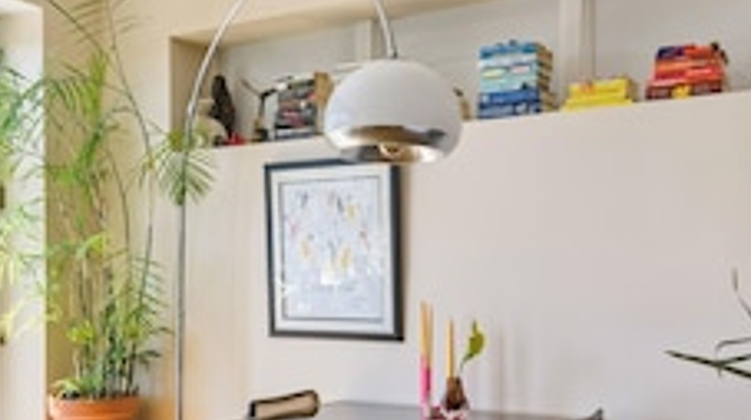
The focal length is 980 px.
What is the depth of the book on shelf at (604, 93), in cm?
348.0
